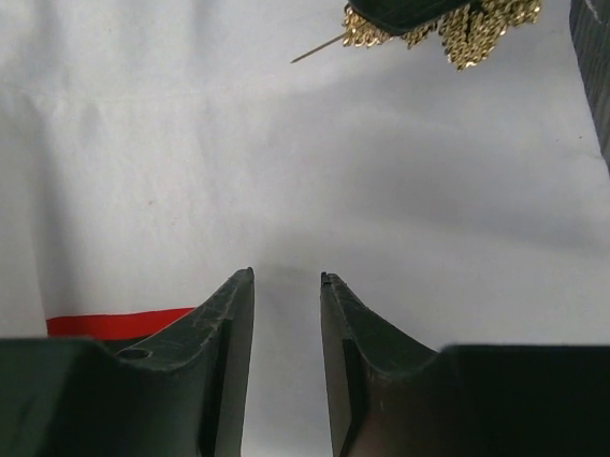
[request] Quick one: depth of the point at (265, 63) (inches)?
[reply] 6.0 in.
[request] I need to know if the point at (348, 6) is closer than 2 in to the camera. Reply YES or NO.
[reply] NO.
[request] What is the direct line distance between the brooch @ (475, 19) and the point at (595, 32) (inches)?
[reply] 4.4 in.
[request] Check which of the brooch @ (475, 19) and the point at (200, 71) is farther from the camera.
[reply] The point at (200, 71).
